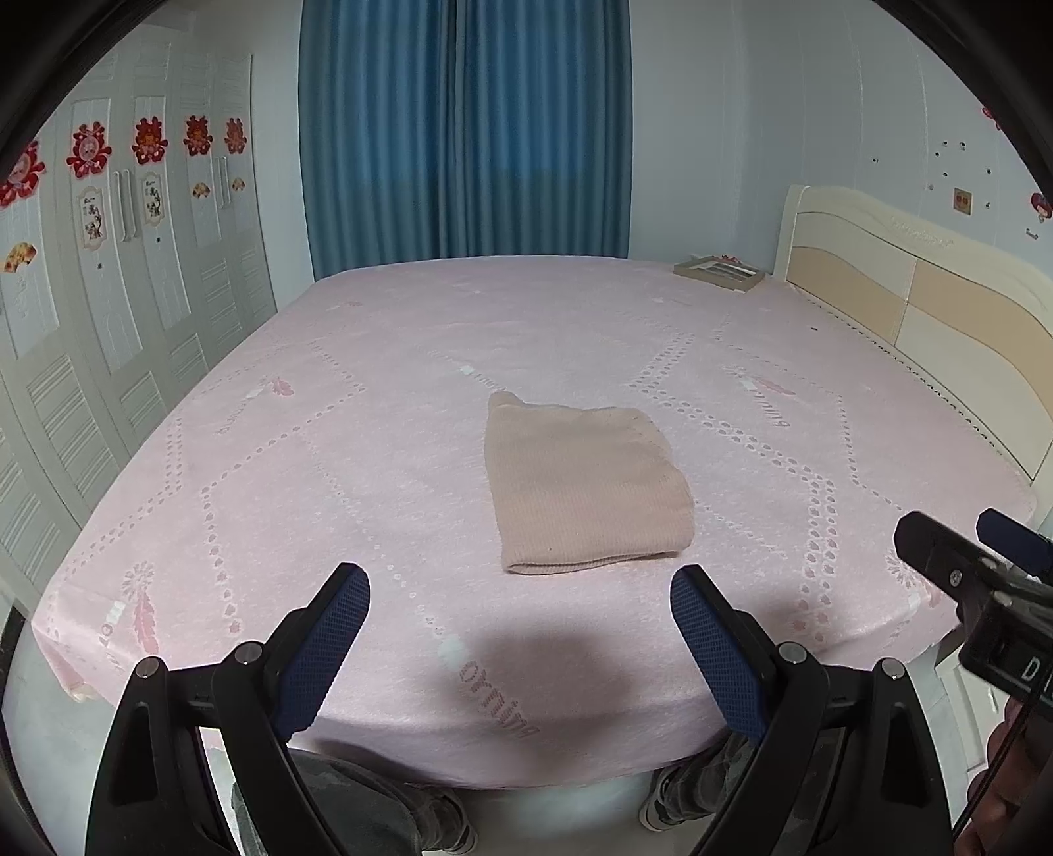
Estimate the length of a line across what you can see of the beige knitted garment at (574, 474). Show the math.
Actual size: about 19.4 cm
Edges: (489, 487), (672, 461)
Size in pixels = sqrt((672 - 489)^2 + (487 - 461)^2) = 185 px
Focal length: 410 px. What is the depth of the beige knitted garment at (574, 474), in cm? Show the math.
Distance = focal length * actual size / size in pixels = 410 * 19.4 / 185 = 43.0 cm
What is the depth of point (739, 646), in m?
0.073
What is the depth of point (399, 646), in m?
0.320
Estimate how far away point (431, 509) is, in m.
0.456
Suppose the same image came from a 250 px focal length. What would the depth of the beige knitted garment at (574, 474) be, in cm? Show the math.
Distance = focal length * actual size / size in pixels = 250 * 19.4 / 185 = 26.2 cm
